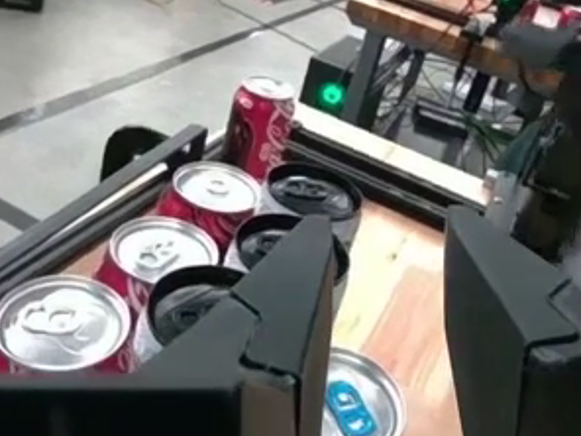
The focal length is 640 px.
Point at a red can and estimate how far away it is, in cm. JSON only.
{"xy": [260, 118], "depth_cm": 65.6}
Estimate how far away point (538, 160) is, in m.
0.673
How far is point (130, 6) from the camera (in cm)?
398.7
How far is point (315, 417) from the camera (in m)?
0.085
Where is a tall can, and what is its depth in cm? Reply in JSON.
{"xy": [366, 407], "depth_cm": 25.0}
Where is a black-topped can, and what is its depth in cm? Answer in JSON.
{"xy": [309, 189], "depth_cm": 35.1}
